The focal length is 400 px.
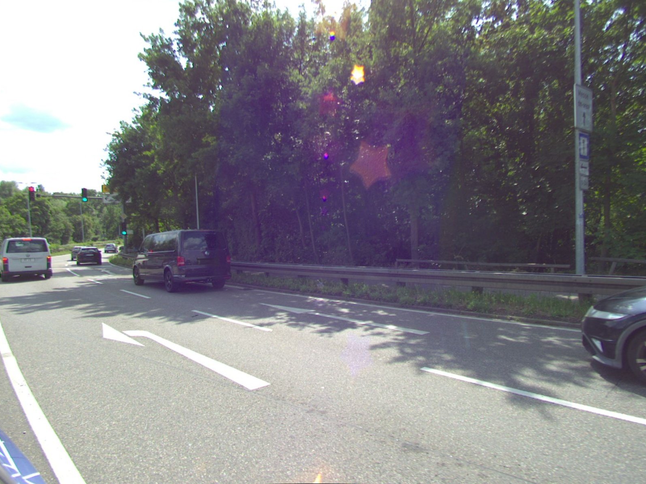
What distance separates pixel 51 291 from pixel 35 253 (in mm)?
6384

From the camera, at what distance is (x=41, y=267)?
18243 mm

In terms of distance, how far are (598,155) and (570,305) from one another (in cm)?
504

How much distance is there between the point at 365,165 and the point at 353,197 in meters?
2.04

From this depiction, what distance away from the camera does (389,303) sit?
374 inches

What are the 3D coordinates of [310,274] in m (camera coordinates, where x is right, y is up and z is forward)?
(-0.40, -0.95, 12.12)

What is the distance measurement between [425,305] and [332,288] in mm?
3257

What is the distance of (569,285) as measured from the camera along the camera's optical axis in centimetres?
736

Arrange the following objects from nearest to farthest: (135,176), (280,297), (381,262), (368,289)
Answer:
(368,289)
(280,297)
(381,262)
(135,176)

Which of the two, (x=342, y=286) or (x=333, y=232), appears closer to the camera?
(x=342, y=286)

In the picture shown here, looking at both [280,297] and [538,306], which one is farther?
[280,297]

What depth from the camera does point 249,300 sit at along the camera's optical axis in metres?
10.8

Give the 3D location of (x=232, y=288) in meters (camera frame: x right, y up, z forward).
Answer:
(-2.95, -1.46, 13.02)

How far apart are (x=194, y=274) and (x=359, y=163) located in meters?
9.52

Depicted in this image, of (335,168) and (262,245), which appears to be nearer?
(335,168)

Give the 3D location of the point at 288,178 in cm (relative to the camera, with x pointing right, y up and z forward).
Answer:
(-156, 274, 1782)

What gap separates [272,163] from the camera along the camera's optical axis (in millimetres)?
15888

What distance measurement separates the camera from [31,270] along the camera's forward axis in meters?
18.0

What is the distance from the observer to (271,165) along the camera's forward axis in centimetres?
1582

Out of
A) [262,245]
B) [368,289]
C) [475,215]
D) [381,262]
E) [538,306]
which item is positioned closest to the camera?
[538,306]

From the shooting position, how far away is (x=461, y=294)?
8.66 metres

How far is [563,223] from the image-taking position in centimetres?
1144

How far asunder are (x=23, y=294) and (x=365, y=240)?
12898mm
